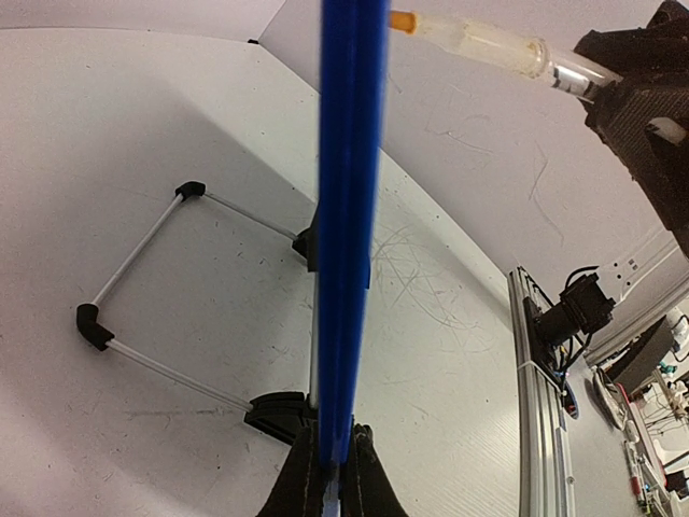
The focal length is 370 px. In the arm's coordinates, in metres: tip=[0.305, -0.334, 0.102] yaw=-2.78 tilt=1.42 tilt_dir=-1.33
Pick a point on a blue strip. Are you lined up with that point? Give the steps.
Blue strip: pixel (355, 24)
Where the gripper would land, going straight down: (214, 495)
Offset right in the image ≈ -0.056 m (measured in the arm's xy plane; from this camera angle, the point appears right of the landing spot)
Offset up in the image ≈ -0.013 m (measured in the arm's xy plane; from this camera angle, the point appears above the landing spot)
Image right, in the arm's axes = (cos(yaw), sin(yaw)) = (cos(-2.78), sin(-2.78)) = (-0.935, -0.354)
Image up, in the arm's axes = (-sin(yaw), cos(yaw)) = (0.354, -0.935)
Move = offset right × image right + offset up × image up = -0.056 × (-0.935, -0.354) + (-0.013) × (0.354, -0.935) = (0.048, 0.032) m
New position = tip + move = (0.305, -0.334) + (0.048, 0.032) = (0.353, -0.302) m
Distance to move = √(0.048² + 0.032²) = 0.058 m
Lined up (within 0.02 m)? 0.058 ≥ 0.02, so no
